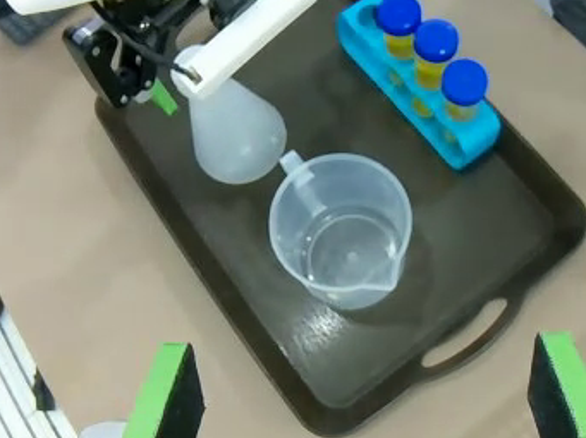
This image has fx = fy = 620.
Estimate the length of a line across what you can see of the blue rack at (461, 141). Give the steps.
Real span ≈ 17.2 cm
Opposite edges: (345, 10), (485, 150)
Span in the image = √((485 - 345)² + (150 - 10)²) = 198 px
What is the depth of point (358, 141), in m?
0.55
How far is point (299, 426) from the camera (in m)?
0.47
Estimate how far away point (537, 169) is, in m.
0.51
